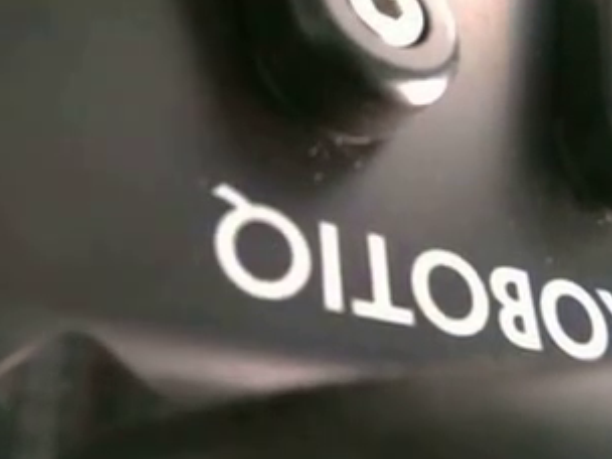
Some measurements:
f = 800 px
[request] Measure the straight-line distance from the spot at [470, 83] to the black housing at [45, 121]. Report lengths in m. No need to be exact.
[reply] Around 0.05 meters, point to point.
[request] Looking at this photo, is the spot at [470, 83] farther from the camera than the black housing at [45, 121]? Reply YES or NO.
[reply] YES
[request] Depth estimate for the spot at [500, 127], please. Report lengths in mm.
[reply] That's 92 millimeters.
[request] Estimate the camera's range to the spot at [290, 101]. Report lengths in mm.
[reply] I'd say 78 millimeters.
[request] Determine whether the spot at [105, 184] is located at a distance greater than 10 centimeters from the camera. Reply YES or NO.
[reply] NO
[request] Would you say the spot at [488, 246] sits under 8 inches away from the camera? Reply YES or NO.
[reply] YES
